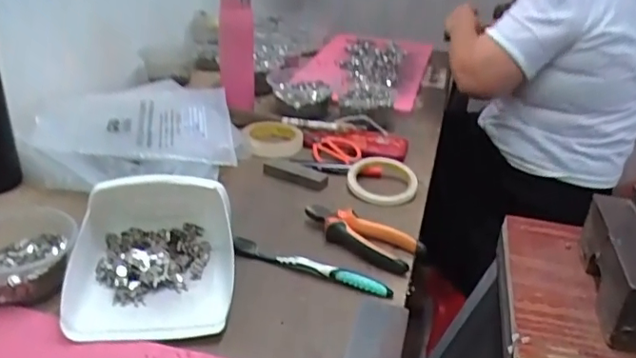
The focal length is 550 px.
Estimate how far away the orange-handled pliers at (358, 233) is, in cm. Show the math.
Opposite edges: (309, 205), (423, 254)
True size parallel to the image plane ≈ 14.9 cm
Size in the image = √((423 - 309)² + (254 - 205)²) = 124 px
Depth = focal length · true size / size in the image = 550 · 14.9 / 124 = 66.1 cm
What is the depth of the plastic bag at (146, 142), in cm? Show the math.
Opposite edges: (31, 143), (231, 125)
True size parallel to the image plane ≈ 30.3 cm
Size in the image = √((231 - 31)² + (143 - 125)²) = 201 px
Depth = focal length · true size / size in the image = 550 · 30.3 / 201 = 82.9 cm
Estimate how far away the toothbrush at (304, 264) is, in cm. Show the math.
Opposite edges: (234, 244), (393, 292)
True size parallel to the image plane ≈ 17.9 cm
Size in the image = √((393 - 234)² + (292 - 244)²) = 166 px
Depth = focal length · true size / size in the image = 550 · 17.9 / 166 = 59.3 cm
